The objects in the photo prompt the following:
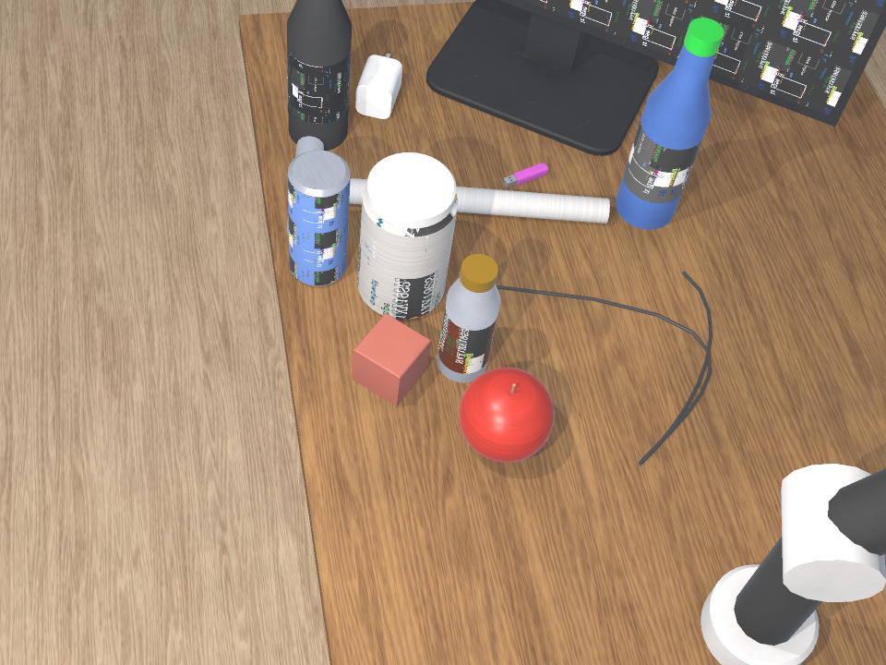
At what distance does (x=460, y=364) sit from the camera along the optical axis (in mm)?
1073

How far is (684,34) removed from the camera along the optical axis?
3.956ft

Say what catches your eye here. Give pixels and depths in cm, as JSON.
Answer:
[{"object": "jar", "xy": [406, 235], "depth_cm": 102.4}]

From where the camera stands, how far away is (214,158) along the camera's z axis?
2.100m

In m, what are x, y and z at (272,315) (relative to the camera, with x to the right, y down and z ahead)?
(-0.267, -0.027, 1.928)

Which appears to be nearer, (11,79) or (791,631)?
(791,631)

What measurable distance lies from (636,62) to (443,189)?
1.353ft

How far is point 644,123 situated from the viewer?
1.129 metres

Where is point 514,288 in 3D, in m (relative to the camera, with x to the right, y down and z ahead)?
(0.067, -0.041, 1.158)

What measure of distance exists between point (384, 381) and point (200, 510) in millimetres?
761

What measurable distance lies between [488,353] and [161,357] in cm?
91.4

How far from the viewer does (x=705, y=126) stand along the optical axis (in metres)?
1.113

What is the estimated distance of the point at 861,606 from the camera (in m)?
1.010

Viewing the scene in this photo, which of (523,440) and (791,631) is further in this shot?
(523,440)

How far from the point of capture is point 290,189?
1.049m

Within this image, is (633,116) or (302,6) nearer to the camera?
(302,6)

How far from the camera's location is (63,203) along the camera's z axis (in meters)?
2.015

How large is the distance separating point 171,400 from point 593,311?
0.872 metres
